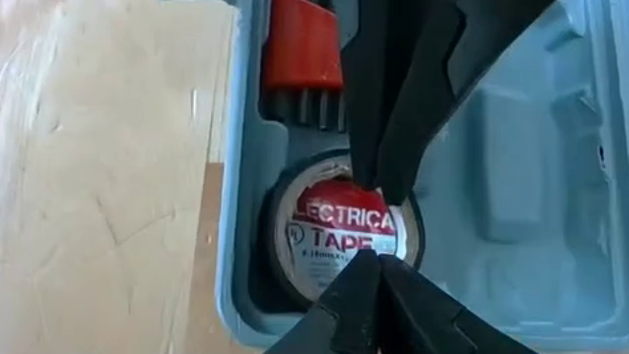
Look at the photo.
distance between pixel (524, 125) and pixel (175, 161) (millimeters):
107
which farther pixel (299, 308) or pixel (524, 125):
pixel (524, 125)
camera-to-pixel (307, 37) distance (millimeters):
124
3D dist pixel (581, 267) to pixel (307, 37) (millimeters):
110
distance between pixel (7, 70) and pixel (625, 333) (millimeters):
181
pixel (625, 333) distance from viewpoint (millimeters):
117
